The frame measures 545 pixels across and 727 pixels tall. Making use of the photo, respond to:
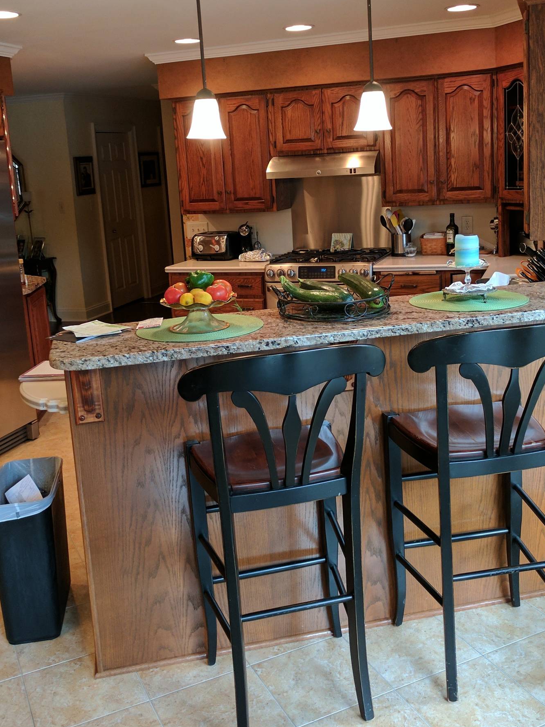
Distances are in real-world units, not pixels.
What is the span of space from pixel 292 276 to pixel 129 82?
9.44ft

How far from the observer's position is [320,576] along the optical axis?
258 centimetres

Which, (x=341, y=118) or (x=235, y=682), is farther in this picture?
(x=341, y=118)

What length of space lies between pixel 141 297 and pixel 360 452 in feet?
24.2

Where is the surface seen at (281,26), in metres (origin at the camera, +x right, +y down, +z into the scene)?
(0.05, -2.06, 4.38)

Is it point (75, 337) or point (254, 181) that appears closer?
point (75, 337)

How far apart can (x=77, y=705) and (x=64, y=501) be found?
139 centimetres

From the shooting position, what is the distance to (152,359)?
7.08 feet

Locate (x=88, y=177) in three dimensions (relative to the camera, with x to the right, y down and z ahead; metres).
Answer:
(-1.94, -1.96, 7.72)

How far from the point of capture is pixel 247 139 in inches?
208

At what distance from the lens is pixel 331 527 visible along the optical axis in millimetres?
2458

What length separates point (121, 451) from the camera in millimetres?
2347

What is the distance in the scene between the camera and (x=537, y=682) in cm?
227

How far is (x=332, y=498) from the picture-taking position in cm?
231

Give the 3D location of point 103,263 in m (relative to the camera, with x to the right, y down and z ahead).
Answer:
(-1.86, -1.10, 8.09)

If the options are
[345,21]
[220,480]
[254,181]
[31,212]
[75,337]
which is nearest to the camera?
[220,480]

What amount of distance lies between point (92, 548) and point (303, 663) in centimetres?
77

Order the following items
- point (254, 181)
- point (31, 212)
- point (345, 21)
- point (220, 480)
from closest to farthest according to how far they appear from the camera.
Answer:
point (220, 480), point (345, 21), point (254, 181), point (31, 212)

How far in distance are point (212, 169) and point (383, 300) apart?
3.41m

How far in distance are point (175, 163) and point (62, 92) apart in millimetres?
1730

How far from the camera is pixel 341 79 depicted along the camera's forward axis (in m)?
4.98

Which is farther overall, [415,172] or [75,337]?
[415,172]

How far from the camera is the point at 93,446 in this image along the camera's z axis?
2329mm
